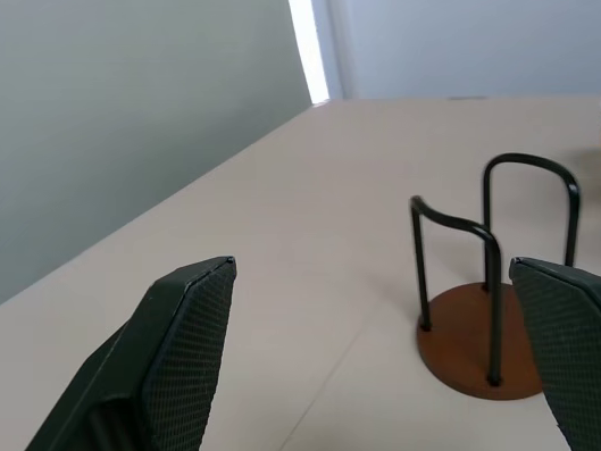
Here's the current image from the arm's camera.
Input: So how far away from us is the spot at pixel <350, 425> in this picture? Roughly is fine.
Output: 27 centimetres.
Input: Does the spot at pixel <151, 314> lie beyond 4.1 centimetres of the camera? Answer yes or no.
Output: Yes.
Input: Does the camera see the spot at pixel <445, 5> at a greater distance than the spot at pixel <577, 443>? Answer yes or no.
Output: Yes.
Input: Give me the range from the camera to the spot at pixel <178, 311>. Roughly is fine.
Output: 7 centimetres.
Input: What's the z-distance of the spot at pixel <528, 280> from the camera? Roughly is fine.
Output: 9 centimetres.
Input: What's the depth of the spot at pixel <401, 11> in this frame? Roughly is fine.
Output: 88 centimetres.
Input: how far is the spot at pixel <350, 425> from the spot at pixel <178, 311> in real life
Roughly is fine.
Output: 23 centimetres.
